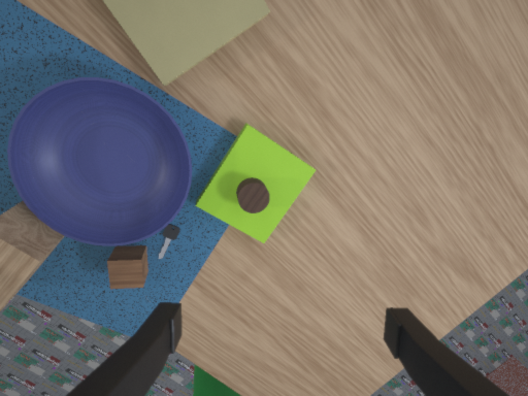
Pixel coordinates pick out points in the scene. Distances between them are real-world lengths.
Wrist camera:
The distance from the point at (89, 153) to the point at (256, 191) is 20.7 centimetres.
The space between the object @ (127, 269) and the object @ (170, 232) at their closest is 1.5 centimetres.
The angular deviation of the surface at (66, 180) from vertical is 59 degrees.
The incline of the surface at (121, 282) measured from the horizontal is 0 degrees.
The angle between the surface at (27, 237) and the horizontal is 90 degrees.
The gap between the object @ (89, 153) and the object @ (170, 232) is 3.3 centimetres.
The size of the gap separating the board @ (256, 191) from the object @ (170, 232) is 4.4 centimetres.
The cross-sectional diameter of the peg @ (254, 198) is 4.0 centimetres.
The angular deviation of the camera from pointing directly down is 21 degrees.
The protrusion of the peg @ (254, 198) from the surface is 2.5 centimetres.
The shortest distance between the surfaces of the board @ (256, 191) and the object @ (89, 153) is 2.8 centimetres.
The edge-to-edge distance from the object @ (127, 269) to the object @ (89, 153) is 2.4 centimetres.
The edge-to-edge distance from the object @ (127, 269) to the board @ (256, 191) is 9.2 centimetres.
